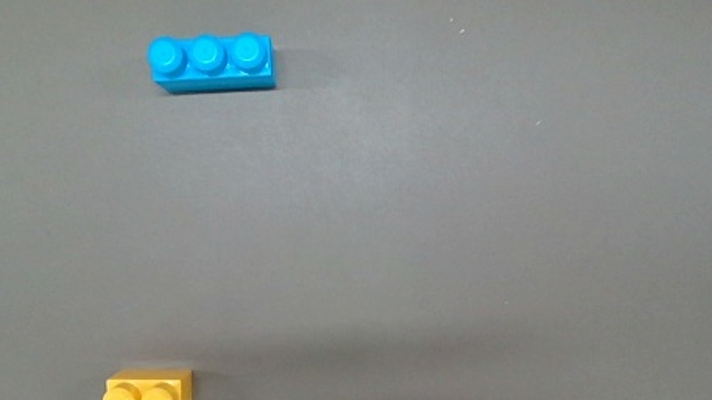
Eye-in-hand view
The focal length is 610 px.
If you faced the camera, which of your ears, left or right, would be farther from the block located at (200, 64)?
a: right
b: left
b
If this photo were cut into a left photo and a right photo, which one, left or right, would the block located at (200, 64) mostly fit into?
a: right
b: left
b
